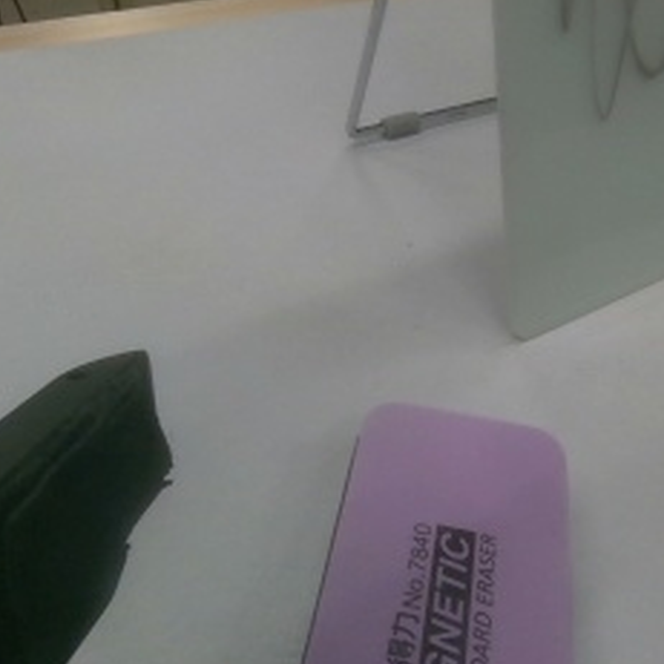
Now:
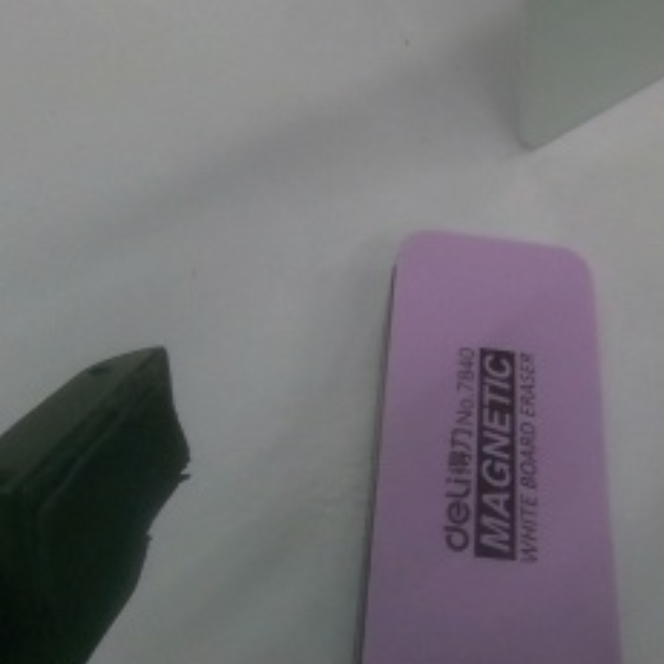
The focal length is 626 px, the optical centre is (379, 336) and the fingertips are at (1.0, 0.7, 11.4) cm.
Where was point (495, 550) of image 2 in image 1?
out of view
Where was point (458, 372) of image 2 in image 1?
[411, 549]
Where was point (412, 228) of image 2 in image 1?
[382, 402]
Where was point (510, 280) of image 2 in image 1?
[477, 457]
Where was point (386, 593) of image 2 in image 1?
out of view
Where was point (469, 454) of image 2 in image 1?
[413, 643]
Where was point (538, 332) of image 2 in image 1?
[504, 513]
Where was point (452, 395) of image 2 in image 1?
[401, 574]
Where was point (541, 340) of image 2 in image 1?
[506, 522]
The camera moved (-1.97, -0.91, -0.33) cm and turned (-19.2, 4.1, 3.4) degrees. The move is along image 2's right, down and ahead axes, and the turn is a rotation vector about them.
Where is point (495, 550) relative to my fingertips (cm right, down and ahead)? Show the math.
In image 1: out of view, so can't triangulate
Depth by eye: about 12.6 cm
Right of the camera = (x - centre x) * depth / focal length = (495 - 379) * 12.6 / 626 = 2.3 cm
Down from the camera = (y - centre y) * depth / focal length = (550 - 336) * 12.6 / 626 = 4.3 cm
Offset = (right, down, depth) - fingertips = (2.3, 4.3, 12.6) - (1.0, 0.7, 11.4) = (1.3, 3.6, 1.2) cm
Between the fingers? no
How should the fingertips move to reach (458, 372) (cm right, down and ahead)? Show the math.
In image 1: (411, 549)
Lens distortion: small
Corrected for the turn = (411, 549) rotated by (19.2, -4.1, -3.4) degrees = (371, 331)
Parallax in x = 371 - 458 = -87 px
Pixels from centre = 371 - 379 = -8 px
Depth = (focal length * move right - pixels from centre * move ahead) / parallax = (626 * (-1.97) - (-8) * (-0.33)) / (-87) = (-1233.22 - 2.64) / (-87) = -1235.86 / (-87) = 14.2 cm
Right of the camera = (x - centre x) * depth / focal length = (458 - 379) * 14.2 / 626 = 1.8 cm
Down from the camera = (y - centre y) * depth / focal length = (372 - 336) * 14.2 / 626 = 0.8 cm
Offset = (right, down, depth) - fingertips = (1.8, 0.8, 14.2) - (1.0, 0.7, 11.4) = (0.8, 0.1, 2.8) cm
Between the fingers? no
